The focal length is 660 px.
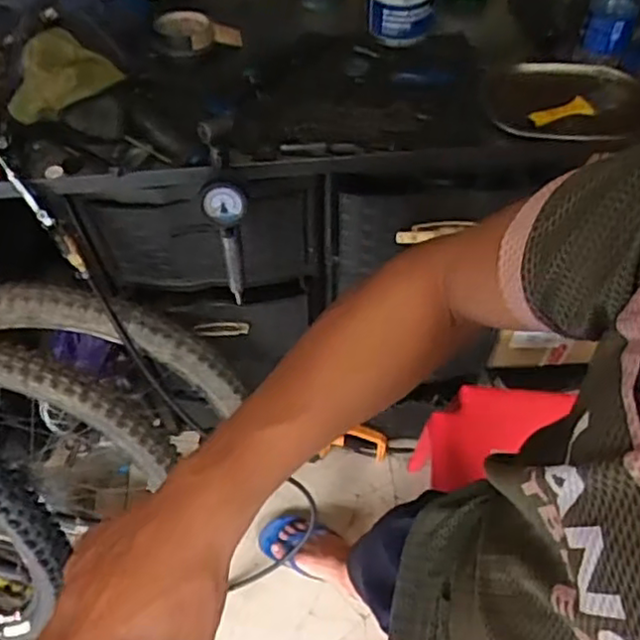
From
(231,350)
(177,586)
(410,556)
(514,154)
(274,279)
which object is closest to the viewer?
(177,586)

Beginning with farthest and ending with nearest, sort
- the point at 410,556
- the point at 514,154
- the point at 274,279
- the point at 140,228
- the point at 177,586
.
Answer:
1. the point at 274,279
2. the point at 140,228
3. the point at 514,154
4. the point at 410,556
5. the point at 177,586

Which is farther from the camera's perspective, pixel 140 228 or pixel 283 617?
pixel 283 617

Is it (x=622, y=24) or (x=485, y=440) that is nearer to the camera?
(x=622, y=24)

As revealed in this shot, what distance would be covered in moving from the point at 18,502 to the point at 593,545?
899 mm

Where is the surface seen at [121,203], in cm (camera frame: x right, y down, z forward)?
(-26.7, -15.6, 88.0)

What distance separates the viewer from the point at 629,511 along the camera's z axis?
0.846ft

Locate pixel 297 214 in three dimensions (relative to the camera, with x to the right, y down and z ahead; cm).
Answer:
(-3.3, -14.9, 93.8)

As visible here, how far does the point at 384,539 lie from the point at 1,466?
580 millimetres

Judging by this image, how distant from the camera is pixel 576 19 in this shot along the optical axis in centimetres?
102.0

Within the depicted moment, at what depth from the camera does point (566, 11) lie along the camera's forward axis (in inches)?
40.20

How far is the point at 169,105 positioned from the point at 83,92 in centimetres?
11.5

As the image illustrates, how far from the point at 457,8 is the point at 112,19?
51.1 cm

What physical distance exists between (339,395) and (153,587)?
148mm

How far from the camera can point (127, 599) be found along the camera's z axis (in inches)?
13.48

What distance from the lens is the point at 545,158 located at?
864mm

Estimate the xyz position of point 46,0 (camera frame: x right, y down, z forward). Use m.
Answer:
(-0.394, -0.460, 0.936)

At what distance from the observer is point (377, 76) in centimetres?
92.3

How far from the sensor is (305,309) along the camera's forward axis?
1091 mm

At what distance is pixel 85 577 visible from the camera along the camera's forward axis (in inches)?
14.23

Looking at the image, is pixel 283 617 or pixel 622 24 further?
pixel 283 617

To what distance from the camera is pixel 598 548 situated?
0.273 m

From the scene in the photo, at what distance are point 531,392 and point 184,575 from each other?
86.1 cm
